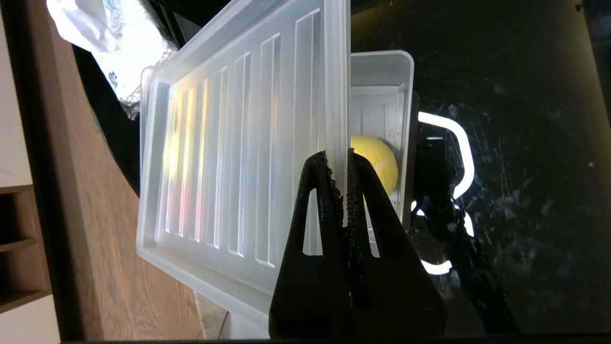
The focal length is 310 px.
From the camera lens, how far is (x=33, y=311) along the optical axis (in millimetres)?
1037

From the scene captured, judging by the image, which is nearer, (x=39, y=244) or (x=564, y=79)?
(x=564, y=79)

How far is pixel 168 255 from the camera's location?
261 millimetres

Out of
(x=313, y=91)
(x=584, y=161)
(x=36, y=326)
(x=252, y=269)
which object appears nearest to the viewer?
(x=313, y=91)

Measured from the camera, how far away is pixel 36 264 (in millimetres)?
1091

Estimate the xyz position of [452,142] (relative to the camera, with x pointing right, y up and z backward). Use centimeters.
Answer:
(13.2, 2.8, -27.7)

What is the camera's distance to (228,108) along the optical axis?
0.216 metres

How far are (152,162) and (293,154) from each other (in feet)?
0.608

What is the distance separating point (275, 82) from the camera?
0.178 metres

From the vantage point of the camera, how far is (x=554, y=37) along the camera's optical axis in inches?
9.61

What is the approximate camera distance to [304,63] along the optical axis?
160mm

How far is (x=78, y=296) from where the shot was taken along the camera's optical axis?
123.6 centimetres

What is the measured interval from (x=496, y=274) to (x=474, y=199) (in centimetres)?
6.9

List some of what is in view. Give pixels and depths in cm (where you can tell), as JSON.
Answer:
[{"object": "tennis ball", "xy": [380, 163]}, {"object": "lid", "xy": [229, 143], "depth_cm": 21.3}]

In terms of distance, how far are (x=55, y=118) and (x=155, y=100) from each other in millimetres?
1218

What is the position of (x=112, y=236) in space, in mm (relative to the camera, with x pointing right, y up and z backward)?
(-708, -232, -1122)

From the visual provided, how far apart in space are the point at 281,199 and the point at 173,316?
1.090m

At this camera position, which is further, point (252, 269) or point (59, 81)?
point (59, 81)
